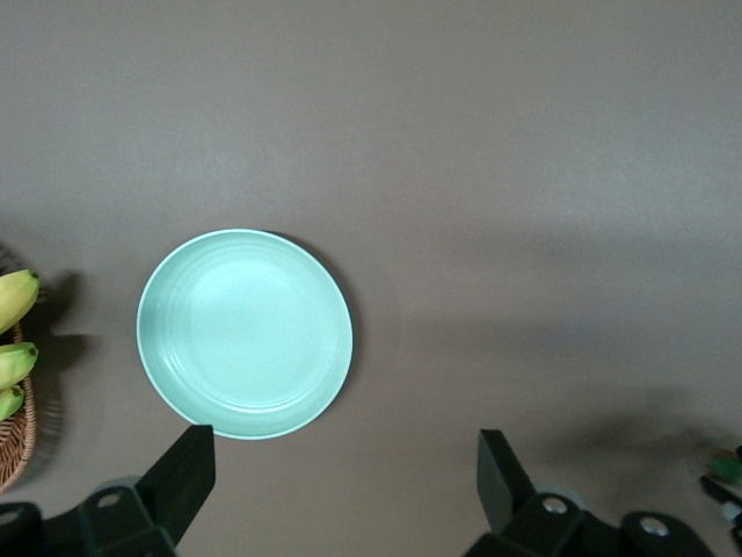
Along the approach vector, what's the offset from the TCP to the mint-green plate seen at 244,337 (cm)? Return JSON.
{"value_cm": 26.6}
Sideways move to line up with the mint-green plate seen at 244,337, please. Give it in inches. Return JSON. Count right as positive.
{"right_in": -4.5}
